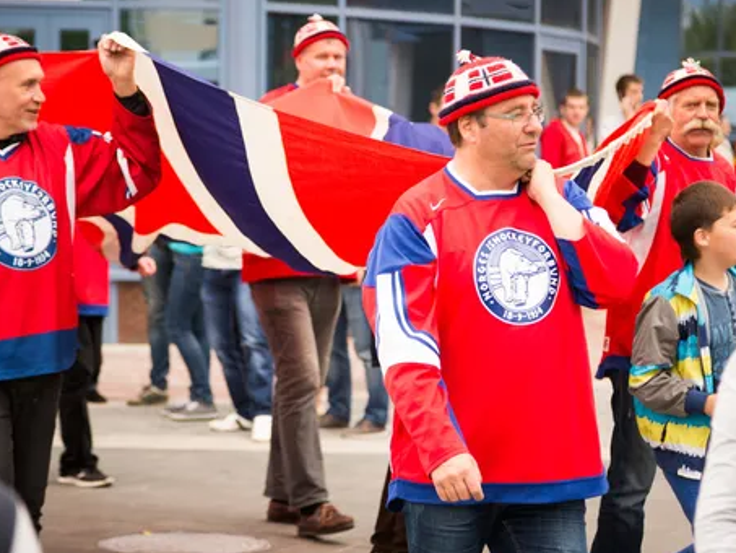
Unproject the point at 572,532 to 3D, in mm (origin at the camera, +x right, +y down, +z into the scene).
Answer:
(588, 735, 5077)

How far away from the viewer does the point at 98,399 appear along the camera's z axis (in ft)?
43.5

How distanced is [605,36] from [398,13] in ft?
30.4

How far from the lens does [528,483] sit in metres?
5.00

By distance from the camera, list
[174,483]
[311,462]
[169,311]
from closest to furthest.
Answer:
1. [311,462]
2. [174,483]
3. [169,311]

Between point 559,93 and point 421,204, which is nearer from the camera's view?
point 421,204

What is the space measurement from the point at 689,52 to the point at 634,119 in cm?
2672

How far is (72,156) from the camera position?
269 inches

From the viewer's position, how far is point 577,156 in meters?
16.9

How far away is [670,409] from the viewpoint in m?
6.00

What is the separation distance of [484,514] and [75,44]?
42.5ft

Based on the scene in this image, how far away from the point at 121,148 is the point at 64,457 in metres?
3.63

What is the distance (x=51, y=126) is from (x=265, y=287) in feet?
6.42

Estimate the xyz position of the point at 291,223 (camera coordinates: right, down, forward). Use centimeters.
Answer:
(-33, -23, 759)

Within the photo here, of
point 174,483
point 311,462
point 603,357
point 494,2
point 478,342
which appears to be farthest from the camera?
point 494,2

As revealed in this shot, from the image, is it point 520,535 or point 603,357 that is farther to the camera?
point 603,357

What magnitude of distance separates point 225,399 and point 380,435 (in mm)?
2292

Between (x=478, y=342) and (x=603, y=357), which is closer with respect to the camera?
(x=478, y=342)

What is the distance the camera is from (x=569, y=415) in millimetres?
5066

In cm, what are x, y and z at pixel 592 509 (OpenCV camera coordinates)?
(119, 124, 939)

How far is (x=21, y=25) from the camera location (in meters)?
17.3

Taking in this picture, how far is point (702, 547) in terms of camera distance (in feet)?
11.8

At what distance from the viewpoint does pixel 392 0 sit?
62.0 feet
